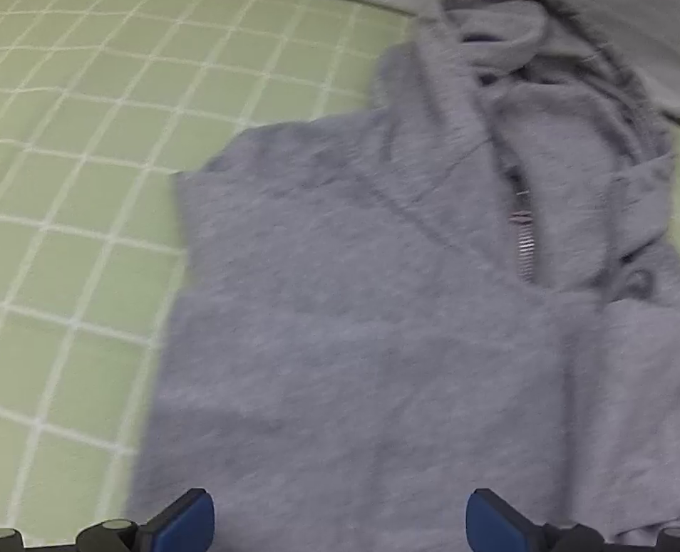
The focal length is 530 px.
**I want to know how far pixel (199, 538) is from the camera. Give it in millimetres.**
110 millimetres

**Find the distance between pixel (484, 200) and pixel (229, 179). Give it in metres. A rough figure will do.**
0.12 metres

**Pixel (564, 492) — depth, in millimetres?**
204 millimetres

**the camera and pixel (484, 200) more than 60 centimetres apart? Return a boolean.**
false

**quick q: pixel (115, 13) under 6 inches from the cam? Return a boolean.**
false

